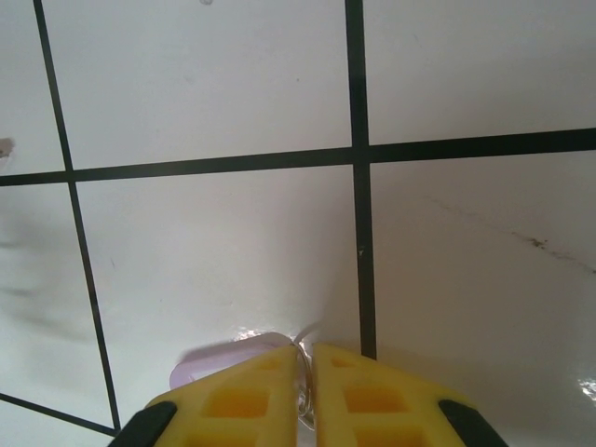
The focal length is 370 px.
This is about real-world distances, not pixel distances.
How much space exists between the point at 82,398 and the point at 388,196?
5.76 inches

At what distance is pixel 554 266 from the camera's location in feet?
0.240

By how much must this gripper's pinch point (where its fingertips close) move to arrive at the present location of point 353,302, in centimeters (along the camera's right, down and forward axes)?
(1.2, -1.6, -0.1)

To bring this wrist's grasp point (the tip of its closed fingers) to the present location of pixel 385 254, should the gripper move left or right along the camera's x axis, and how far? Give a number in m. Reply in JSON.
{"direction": "right", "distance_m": 0.018}

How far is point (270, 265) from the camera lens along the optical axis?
0.326ft

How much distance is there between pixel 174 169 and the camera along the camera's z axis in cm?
10.5

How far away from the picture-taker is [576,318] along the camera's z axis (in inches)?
2.89

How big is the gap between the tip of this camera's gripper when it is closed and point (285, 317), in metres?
0.014

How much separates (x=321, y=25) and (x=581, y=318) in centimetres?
8.2

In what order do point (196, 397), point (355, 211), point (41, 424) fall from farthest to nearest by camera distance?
point (41, 424), point (355, 211), point (196, 397)

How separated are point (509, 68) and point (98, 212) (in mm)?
121

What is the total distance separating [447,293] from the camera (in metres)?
0.082

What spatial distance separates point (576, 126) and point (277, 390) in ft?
0.241

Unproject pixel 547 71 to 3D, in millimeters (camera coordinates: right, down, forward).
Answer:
(46, -29, 67)

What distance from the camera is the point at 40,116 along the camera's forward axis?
123mm

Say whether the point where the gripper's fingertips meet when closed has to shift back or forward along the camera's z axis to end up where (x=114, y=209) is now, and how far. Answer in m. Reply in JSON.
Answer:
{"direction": "forward", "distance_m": 0.025}

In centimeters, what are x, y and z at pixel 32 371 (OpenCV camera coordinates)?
(-11.5, 6.2, 15.8)

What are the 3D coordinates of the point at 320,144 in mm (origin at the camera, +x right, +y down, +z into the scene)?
(5, -20, 87)

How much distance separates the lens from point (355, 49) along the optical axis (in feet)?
0.261

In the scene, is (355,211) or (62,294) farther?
(62,294)

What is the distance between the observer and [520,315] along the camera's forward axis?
77 mm

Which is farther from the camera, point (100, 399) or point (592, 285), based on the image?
point (100, 399)

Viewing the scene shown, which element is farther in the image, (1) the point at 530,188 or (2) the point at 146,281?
(2) the point at 146,281

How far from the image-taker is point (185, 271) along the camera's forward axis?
4.39 inches

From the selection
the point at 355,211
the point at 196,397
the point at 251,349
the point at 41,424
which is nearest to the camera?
the point at 196,397

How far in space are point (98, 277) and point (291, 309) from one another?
7.4 cm
